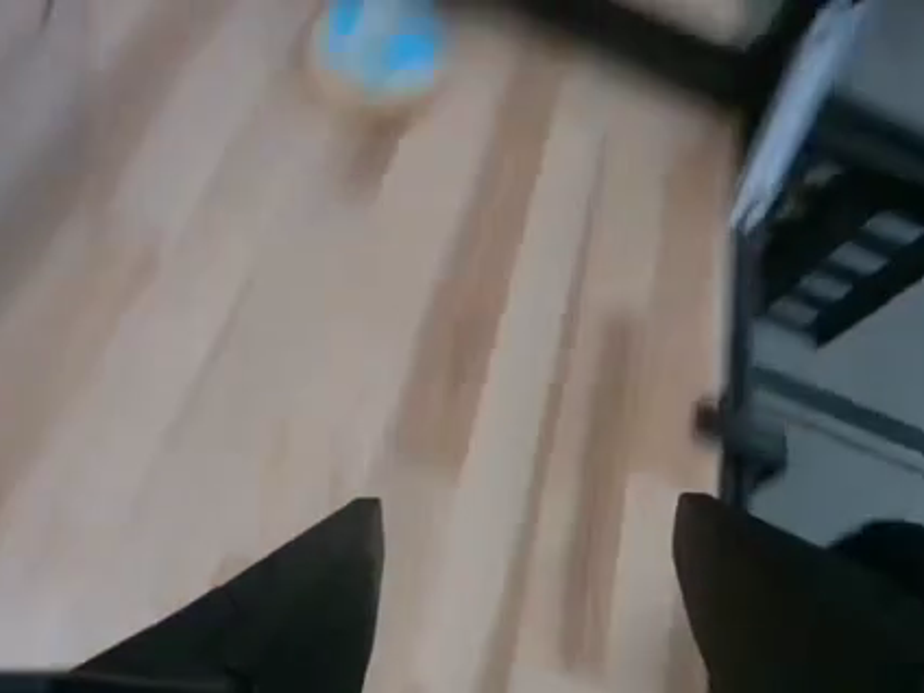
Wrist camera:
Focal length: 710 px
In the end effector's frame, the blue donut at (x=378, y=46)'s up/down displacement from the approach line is 11 centimetres up.
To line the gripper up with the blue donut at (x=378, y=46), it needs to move 7 centimetres left.
